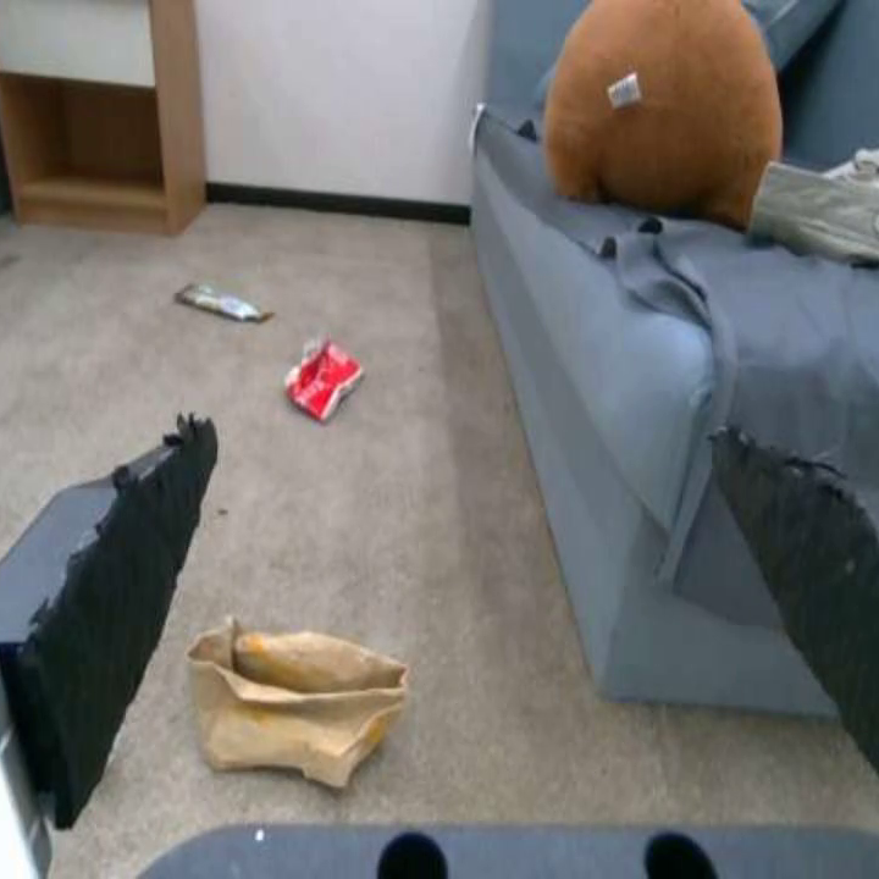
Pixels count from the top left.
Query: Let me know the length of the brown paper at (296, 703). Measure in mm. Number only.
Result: 178
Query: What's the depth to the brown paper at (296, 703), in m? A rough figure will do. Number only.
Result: 0.52
